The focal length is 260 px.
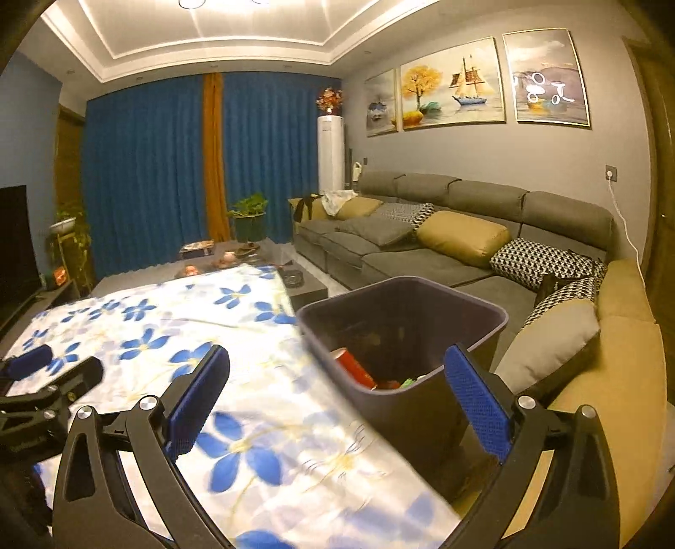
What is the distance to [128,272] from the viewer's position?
254.1cm

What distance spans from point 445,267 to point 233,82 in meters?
3.29

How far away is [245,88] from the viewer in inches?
101.03

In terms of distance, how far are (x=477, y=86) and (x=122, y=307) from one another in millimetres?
2465

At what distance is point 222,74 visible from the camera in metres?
2.36

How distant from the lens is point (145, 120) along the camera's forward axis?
2.10 m

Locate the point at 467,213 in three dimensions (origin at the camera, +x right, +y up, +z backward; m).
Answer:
(0.970, 0.467, -1.716)

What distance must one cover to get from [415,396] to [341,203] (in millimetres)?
2584

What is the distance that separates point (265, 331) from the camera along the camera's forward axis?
40.8 cm

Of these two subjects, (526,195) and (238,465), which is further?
(526,195)

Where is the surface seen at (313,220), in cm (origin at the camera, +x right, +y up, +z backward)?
(-23.0, 57.8, -266.7)

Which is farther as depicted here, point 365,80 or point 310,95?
point 310,95

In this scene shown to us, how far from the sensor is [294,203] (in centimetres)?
282.0

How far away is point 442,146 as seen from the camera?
1.97m

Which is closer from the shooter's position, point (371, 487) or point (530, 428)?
point (530, 428)

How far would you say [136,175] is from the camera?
2.29 m

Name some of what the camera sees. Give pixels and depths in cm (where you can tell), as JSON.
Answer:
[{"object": "dark grey trash bin", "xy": [422, 414], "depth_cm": 22.6}, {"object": "red cup", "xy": [352, 368]}, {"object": "grey sofa", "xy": [422, 254], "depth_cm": 162.8}]

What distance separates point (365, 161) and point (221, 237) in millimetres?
2057
